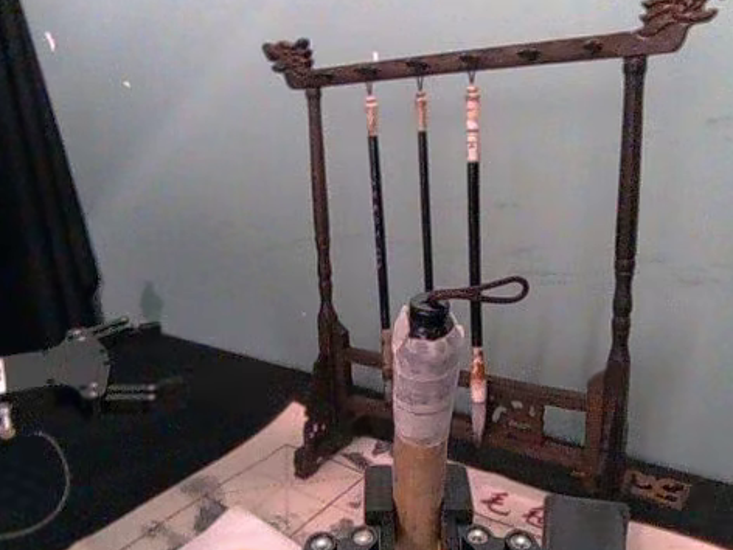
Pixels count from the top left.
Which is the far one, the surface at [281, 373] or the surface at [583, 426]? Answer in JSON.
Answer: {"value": "surface at [281, 373]"}
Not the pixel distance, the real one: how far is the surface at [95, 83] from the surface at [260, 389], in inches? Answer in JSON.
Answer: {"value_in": 20.7}
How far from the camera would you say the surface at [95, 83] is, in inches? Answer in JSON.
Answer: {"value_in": 35.8}
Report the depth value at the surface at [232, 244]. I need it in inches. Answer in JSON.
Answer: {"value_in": 32.1}
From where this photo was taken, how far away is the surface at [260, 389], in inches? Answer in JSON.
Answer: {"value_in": 29.0}
